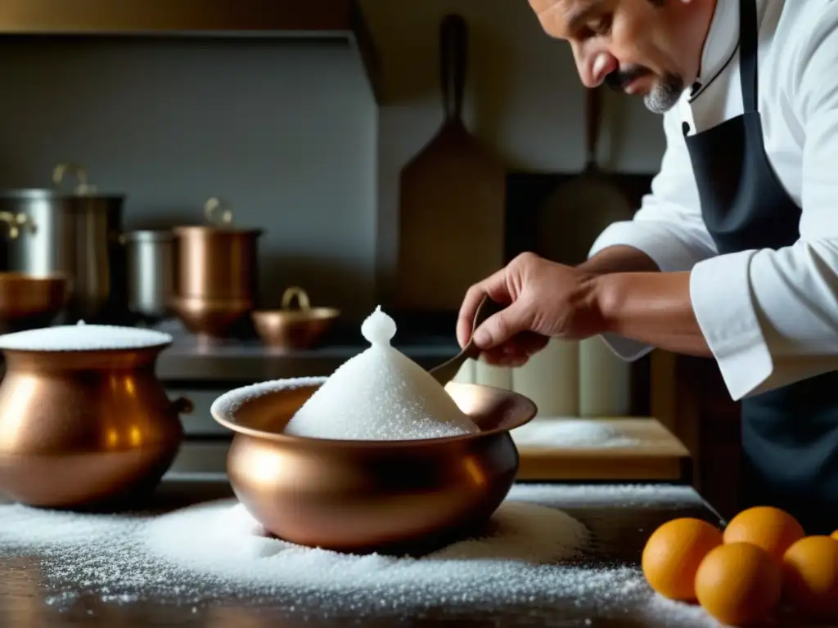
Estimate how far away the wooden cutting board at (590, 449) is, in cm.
157.4
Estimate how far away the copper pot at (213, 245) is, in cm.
230.9
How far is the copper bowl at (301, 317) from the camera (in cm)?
215.4
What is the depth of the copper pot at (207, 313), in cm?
229.7
